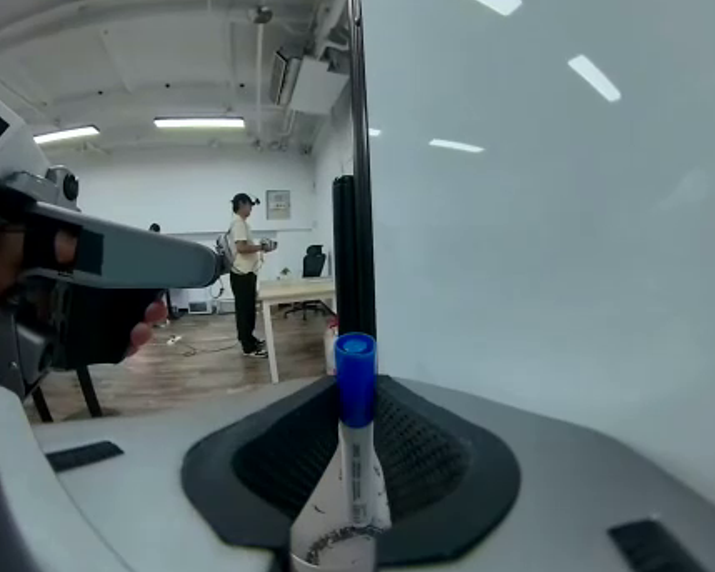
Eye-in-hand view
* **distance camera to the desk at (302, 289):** 2.22 m
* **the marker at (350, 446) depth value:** 0.11 m
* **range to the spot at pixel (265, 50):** 1.95 m
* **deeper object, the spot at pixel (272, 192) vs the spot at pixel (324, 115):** the spot at pixel (272, 192)
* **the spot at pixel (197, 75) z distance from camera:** 2.25 m
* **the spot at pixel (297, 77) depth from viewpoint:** 2.00 m
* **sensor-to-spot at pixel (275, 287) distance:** 2.40 m
